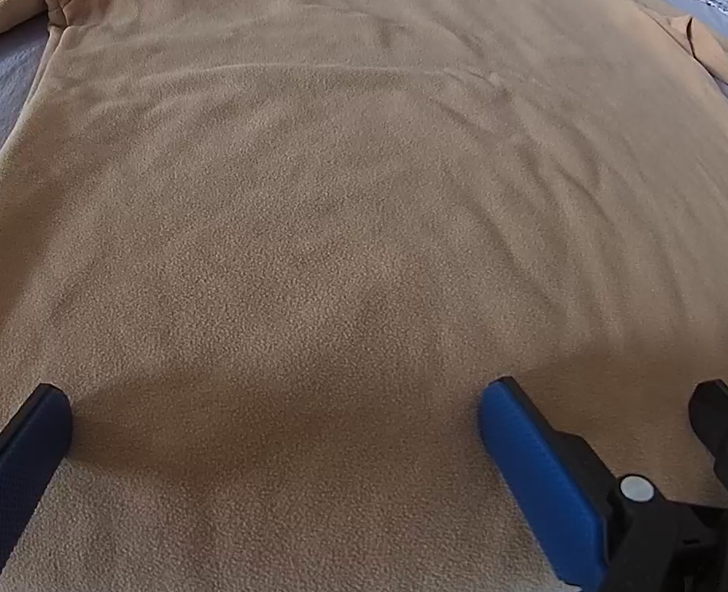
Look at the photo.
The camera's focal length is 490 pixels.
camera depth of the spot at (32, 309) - 12 centimeters
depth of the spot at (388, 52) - 21 centimeters
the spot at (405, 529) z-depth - 11 centimeters
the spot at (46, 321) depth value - 12 centimeters
